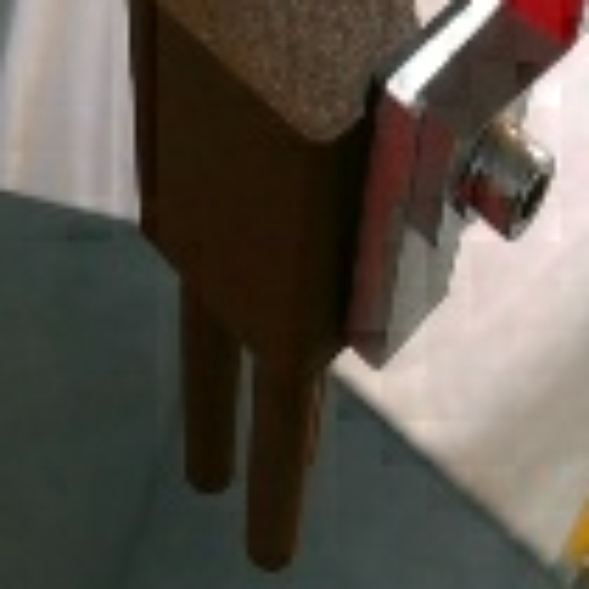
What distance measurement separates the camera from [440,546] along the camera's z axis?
1.773 feet

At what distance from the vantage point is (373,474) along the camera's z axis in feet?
1.874

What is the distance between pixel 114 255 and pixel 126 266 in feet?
0.034

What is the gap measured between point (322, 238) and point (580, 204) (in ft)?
1.826

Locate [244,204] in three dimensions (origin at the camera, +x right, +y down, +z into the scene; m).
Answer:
(-0.007, -0.009, 0.124)

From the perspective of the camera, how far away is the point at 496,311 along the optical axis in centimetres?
66.1

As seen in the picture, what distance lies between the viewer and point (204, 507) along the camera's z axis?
1.866ft

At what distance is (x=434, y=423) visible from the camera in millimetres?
676

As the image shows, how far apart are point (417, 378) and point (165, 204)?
22.17 inches

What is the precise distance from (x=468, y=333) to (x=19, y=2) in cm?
58.3

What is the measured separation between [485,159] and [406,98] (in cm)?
1.1

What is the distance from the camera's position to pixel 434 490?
56.2 cm

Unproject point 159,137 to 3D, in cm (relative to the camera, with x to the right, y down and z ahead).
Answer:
(-2.0, -1.7, 13.2)

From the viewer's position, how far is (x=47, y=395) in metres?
0.525

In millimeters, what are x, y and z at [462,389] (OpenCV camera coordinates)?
(125, 54, 666)

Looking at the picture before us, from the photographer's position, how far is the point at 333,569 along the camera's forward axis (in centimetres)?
53.7

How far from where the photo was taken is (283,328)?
0.418 feet

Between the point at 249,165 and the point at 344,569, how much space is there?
17.35 inches
